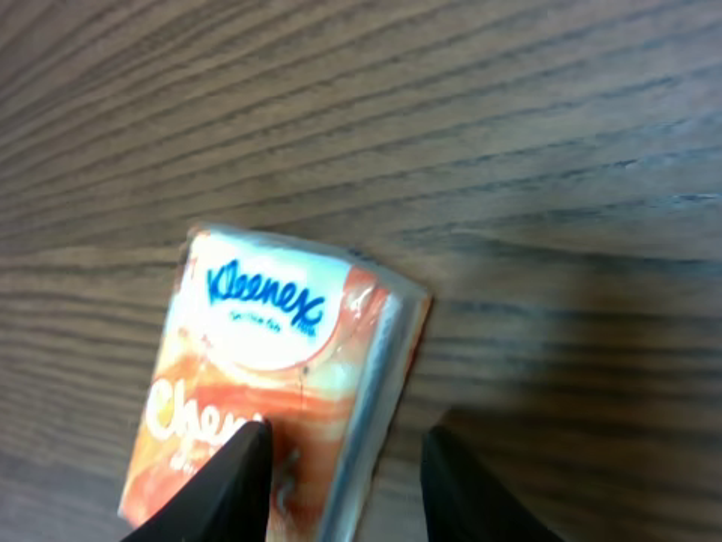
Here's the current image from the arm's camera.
How much reach is still needed along the approach axis to get level with the orange packet? Roughly is fine.

The along-axis distance from the fingertips to the orange packet works out to 0.01 meters.

Does the orange packet lie on the left-hand or right-hand side of the gripper?

To grasp the orange packet, the jaws have to slide left.

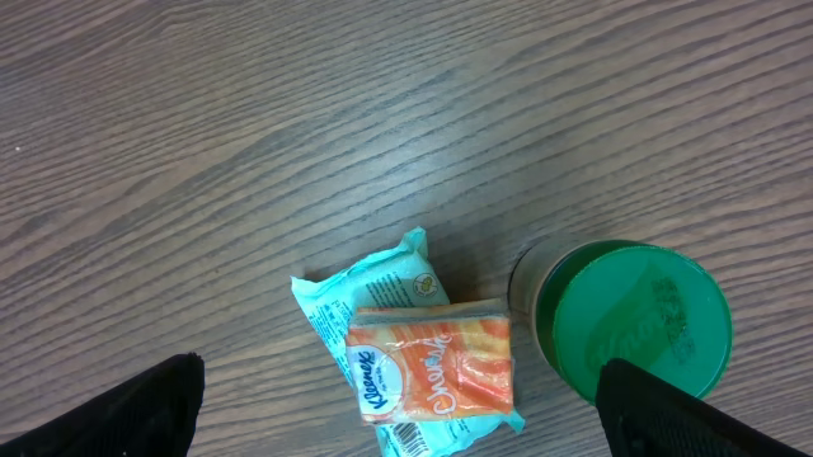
How much reach is still needed along the approach axis to get level with the pale teal packet at (390,279)? Roughly is fine.

The along-axis distance from the fingertips to the pale teal packet at (390,279) works out to 0.11 meters.

Does the green cap lie on the left-hand or right-hand side of the gripper?

To grasp the green cap, the jaws have to slide right.

